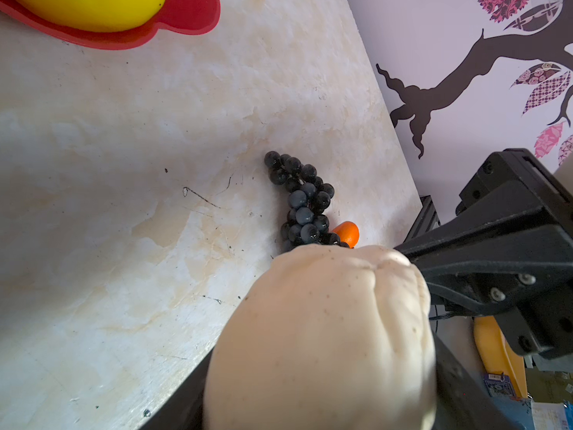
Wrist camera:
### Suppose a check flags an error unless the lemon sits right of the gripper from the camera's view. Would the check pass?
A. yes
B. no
B

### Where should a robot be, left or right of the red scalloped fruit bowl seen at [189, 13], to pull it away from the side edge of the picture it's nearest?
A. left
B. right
B

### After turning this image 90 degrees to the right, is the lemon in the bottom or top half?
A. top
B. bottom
A

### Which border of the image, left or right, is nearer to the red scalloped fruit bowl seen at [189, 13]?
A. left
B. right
A

